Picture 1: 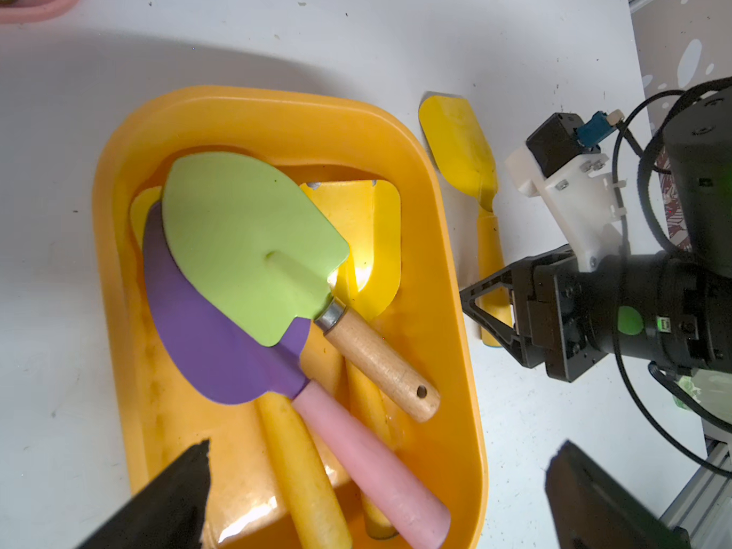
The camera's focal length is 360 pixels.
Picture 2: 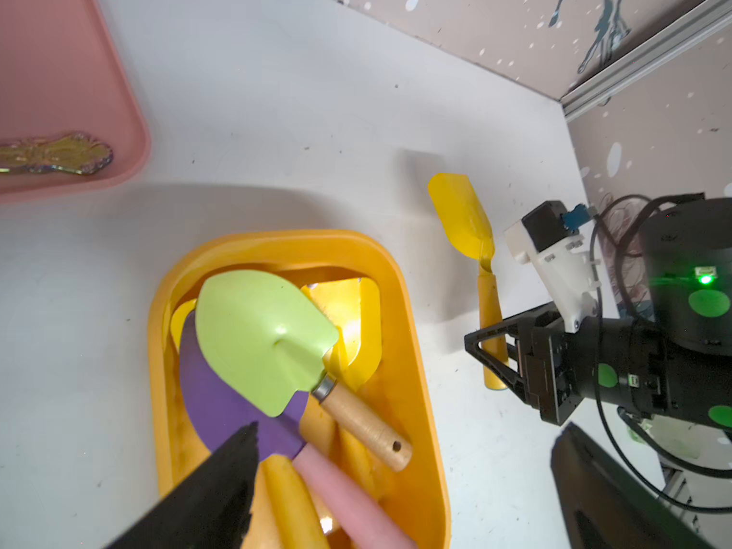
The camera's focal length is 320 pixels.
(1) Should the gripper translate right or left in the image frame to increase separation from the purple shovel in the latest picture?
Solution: right
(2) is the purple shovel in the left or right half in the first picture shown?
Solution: left
